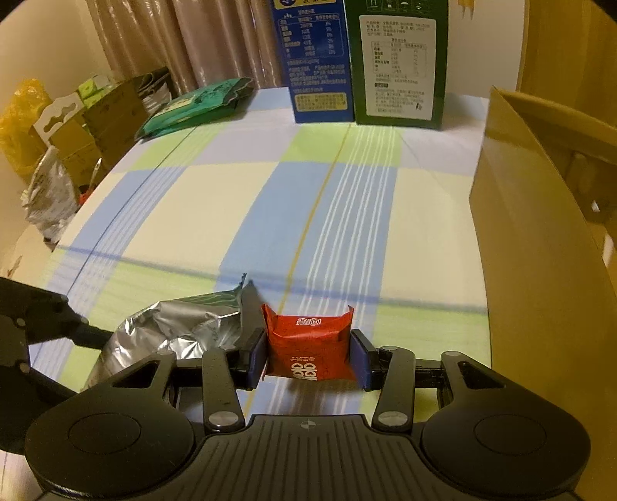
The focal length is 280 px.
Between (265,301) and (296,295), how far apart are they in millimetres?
26

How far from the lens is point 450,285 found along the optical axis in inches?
8.39

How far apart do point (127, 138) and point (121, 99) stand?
0.600 feet

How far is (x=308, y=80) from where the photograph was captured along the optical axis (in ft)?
1.111

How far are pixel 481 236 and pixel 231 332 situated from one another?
8.42 inches

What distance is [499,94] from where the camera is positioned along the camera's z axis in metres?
0.151

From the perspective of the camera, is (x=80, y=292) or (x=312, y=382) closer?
(x=312, y=382)

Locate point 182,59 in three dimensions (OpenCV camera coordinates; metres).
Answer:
(-0.636, -1.057, 1.096)

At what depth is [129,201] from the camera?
359 mm

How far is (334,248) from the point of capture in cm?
25.3

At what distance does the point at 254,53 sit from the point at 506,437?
1.468 metres

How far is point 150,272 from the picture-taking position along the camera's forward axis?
27.2 cm

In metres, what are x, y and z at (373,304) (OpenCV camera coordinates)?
(0.050, 0.030, 0.216)

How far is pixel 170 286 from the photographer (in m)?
0.257

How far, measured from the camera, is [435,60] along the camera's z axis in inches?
10.36

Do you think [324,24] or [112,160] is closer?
[324,24]

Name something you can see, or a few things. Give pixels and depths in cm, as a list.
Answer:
- green packet (197, 104): 42.9 cm
- tall brown cardboard box (540, 270): 11.2 cm
- foil bag (174, 328): 17.1 cm
- blue carton (316, 66): 31.8 cm
- small red snack packet (309, 335): 12.8 cm
- green carton (401, 66): 28.4 cm

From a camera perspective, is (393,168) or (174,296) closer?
(174,296)
